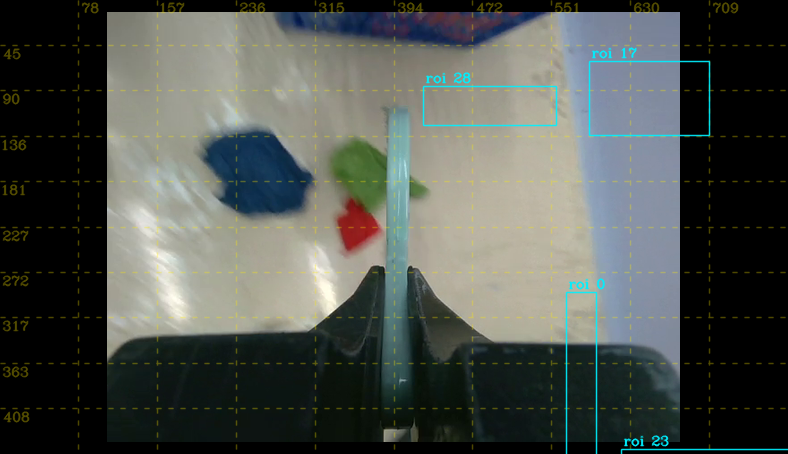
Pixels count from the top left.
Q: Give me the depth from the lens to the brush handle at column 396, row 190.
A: About 14.3 centimetres.
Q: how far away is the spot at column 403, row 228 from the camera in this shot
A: Roughly 13.8 centimetres.
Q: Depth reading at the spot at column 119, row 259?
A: It's roughly 31.8 centimetres from the lens.
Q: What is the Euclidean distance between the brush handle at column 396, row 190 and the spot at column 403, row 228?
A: Somewhere around 1.6 centimetres.
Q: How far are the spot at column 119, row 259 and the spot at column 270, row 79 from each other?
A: Close to 22.1 centimetres.
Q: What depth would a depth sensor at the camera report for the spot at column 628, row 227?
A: Its depth is about 50.4 centimetres.
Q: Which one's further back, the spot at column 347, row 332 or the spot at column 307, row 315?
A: The farther one is the spot at column 307, row 315.
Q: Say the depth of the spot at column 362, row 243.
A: Its depth is about 39.5 centimetres.
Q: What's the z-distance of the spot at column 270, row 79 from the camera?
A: That's 35.0 centimetres.
